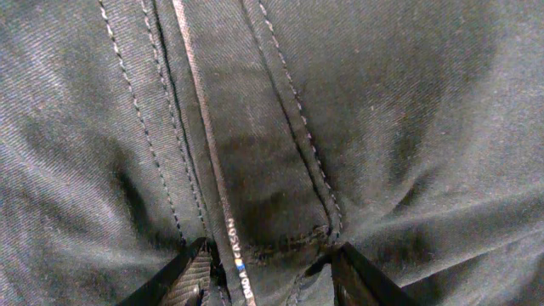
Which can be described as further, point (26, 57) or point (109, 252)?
point (109, 252)

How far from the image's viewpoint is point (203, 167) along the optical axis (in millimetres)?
85

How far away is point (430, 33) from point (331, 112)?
40 millimetres

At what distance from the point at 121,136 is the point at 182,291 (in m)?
0.05

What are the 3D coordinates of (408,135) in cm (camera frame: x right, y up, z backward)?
(4.6, 0.6, -9.4)

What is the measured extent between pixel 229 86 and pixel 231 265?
61 millimetres

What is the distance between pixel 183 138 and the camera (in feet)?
0.27

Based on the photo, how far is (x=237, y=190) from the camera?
3.54 inches

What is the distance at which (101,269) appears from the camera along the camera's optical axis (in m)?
0.10

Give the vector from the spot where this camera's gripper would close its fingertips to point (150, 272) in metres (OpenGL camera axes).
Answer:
(-0.043, -0.009, -0.003)

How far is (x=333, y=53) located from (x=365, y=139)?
30mm

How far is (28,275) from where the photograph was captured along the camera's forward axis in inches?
3.48

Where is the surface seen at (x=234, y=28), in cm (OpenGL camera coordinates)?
(-1.0, 3.3, -7.3)

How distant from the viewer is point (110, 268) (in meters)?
0.10

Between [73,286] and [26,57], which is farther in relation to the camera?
[73,286]

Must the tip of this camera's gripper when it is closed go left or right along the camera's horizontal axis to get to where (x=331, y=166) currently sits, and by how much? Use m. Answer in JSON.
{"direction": "right", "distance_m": 0.021}

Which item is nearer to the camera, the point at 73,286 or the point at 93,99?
the point at 93,99

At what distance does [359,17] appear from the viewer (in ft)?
0.26

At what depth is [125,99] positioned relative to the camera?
7.5 centimetres

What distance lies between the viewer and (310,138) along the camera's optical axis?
0.09 meters

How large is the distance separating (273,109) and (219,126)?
0.056ft

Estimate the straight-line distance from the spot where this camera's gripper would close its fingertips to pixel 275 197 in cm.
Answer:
1.9

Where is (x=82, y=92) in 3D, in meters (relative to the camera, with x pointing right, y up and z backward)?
(-0.050, 0.016, -0.072)
